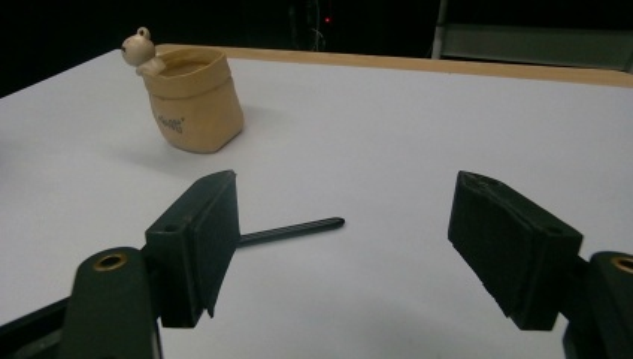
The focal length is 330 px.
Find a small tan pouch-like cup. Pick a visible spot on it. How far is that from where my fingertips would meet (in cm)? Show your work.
Where the fingertips would meet: pixel (341, 198), depth: about 11.2 cm
Small tan pouch-like cup: pixel (196, 109), depth: about 27.5 cm
Forward = object depth - fingertip depth = 27.5 - 11.2 = 16.3 cm
Right of the fingertips: about -11.0 cm
Down from the fingertips: about -6.5 cm
Straight-line distance = sqrt(forward^2 + right^2 + down^2) = sqrt(16.3^2 + (-11.0)^2 + (-6.5)^2) = 20.7 cm
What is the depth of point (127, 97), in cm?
42.9
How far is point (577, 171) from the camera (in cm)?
23.3
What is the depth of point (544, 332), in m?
0.15
